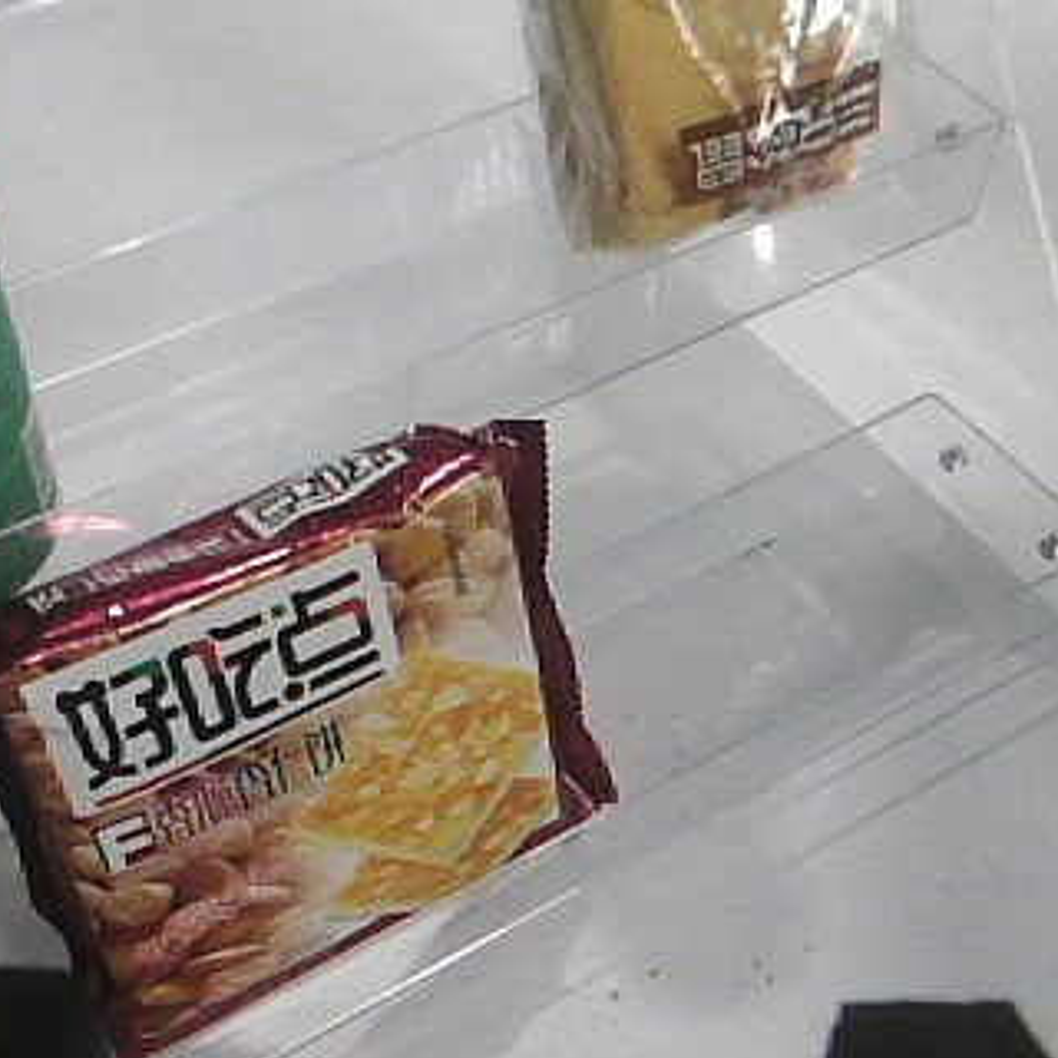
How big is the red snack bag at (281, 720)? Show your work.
Actual size: about 13.2 cm
Opposite edges: (25, 855), (543, 583)
Apparent size = sqrt((543 - 25)^2 + (855 - 583)^2) = 585 px
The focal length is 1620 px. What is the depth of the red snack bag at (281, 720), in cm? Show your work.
Distance from the camera = focal length * actual size / apparent size = 1620 * 13.2 / 585 = 36.6 cm
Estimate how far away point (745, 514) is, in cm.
52.3
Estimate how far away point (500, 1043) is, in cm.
41.2
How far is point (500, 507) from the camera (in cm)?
36.3
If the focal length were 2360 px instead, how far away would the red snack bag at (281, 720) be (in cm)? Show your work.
Distance from the camera = focal length * actual size / apparent size = 2360 * 13.2 / 585 = 53.3 cm
